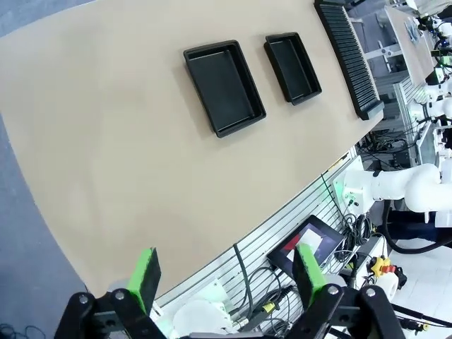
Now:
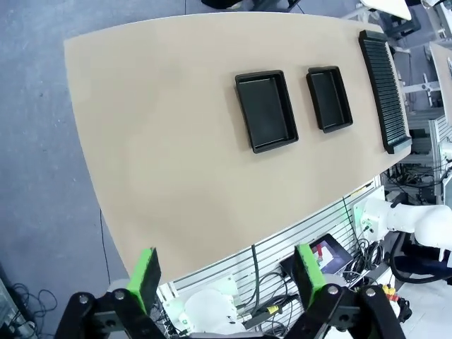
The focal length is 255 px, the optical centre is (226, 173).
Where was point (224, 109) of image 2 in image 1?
[176, 92]
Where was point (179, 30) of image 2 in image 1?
[113, 11]
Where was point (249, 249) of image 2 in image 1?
[231, 248]
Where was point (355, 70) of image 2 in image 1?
[315, 36]
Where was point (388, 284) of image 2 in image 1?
[381, 256]
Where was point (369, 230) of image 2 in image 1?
[353, 204]
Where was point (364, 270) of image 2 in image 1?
[355, 246]
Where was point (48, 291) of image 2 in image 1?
[33, 326]
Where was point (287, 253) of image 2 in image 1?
[272, 244]
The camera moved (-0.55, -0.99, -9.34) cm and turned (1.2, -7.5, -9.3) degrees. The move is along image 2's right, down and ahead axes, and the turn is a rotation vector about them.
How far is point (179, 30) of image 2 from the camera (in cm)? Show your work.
Match in image 1: (113, 11)
Lens distortion: too large to triangulate
Depth by eye ~ 52.4 cm
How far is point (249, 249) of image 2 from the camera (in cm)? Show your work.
Match in image 1: (231, 248)
Lens distortion: small
Without the rotation = (231, 248) rotated by (-1.2, 7.5, 9.3) degrees = (252, 257)
Shift in y = 257 - 249 = 8 px, too small to triangulate
Depth by eye ~ 78.7 cm
